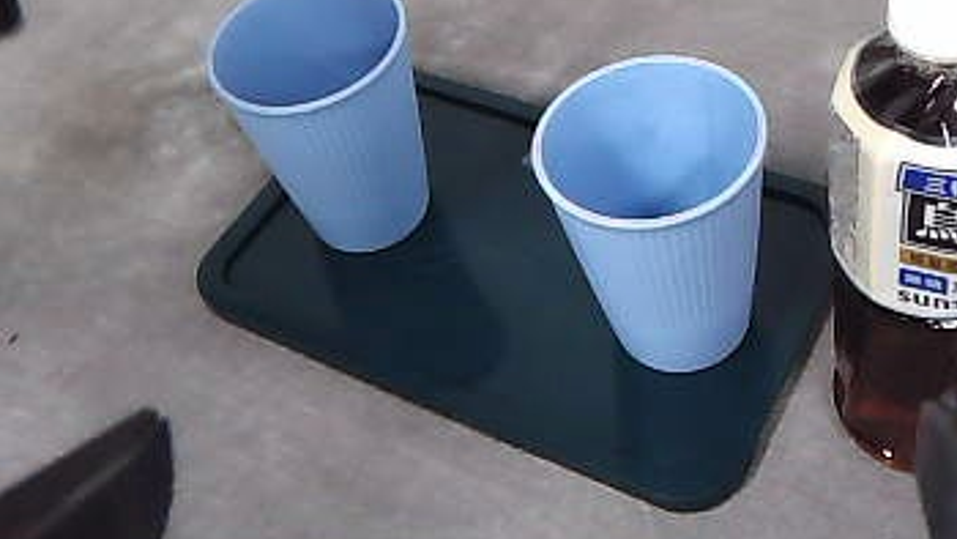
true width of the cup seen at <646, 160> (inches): 3
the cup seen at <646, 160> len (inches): 5
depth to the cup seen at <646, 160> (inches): 19
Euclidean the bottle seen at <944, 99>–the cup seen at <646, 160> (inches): 7
